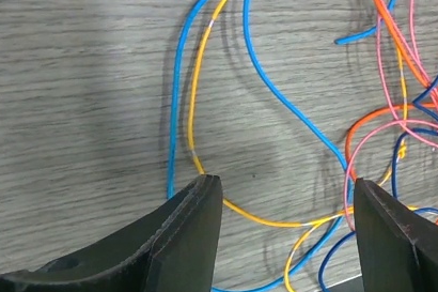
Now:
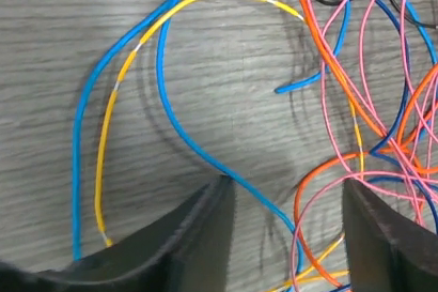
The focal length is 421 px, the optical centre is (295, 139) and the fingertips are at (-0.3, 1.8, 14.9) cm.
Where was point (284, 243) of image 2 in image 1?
[333, 180]
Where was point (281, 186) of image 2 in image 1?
[336, 128]
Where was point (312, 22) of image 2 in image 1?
out of view
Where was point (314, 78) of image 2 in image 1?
[367, 33]
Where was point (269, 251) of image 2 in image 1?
[321, 186]
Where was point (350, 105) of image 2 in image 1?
[398, 60]
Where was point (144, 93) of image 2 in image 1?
[229, 33]
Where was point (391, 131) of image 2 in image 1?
[431, 86]
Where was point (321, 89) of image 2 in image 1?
[374, 43]
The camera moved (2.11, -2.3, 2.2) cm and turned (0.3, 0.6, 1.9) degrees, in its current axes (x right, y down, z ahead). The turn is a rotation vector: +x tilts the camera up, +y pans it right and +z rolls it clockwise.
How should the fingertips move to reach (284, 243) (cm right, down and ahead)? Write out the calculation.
Same point in image 1: (333, 180)
Lens distortion: small
Corrected for the turn = (333, 180) rotated by (-0.3, -0.6, -1.9) degrees = (330, 181)
Shift in y = 181 - 243 = -62 px
Pixels from centre = 181 - 139 = 42 px
Depth = (focal length * move down - pixels from centre * move ahead) / shift = (421 * (-2.3) - 42 * 2.2) / (-62) = (-968.3 - 92.4) / (-62) = -1060.7 / (-62) = 17.1 cm
Right of the camera = (x - centre x) * depth / focal length = (284 - 295) * 17.1 / 421 = -0.4 cm
Down from the camera = (y - centre y) * depth / focal length = (243 - 139) * 17.1 / 421 = 4.2 cm
Offset = (right, down, depth) - fingertips = (-0.4, 4.2, 17.1) - (-0.3, 1.8, 14.9) = (-0.1, 2.4, 2.2) cm
If I closed now, would that point be between the fingertips? no
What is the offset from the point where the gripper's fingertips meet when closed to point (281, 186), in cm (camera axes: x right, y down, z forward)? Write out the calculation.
Same point in image 1: (336, 128)
Lens distortion: small
Corrected for the turn = (336, 128) rotated by (-0.3, -0.6, -1.9) degrees = (331, 129)
Shift in y = 129 - 186 = -57 px
Pixels from centre = 129 - 139 = -10 px
Depth = (focal length * move down - pixels from centre * move ahead) / shift = (421 * (-2.3) - (-10) * 2.2) / (-57) = (-968.3 - (-22)) / (-57) = -946.3 / (-57) = 16.6 cm
Right of the camera = (x - centre x) * depth / focal length = (281 - 295) * 16.6 / 421 = -0.6 cm
Down from the camera = (y - centre y) * depth / focal length = (186 - 139) * 16.6 / 421 = 1.9 cm
Offset = (right, down, depth) - fingertips = (-0.6, 1.9, 16.6) - (-0.3, 1.8, 14.9) = (-0.3, 0.1, 1.7) cm
If I closed now, would that point be between the fingertips? maybe
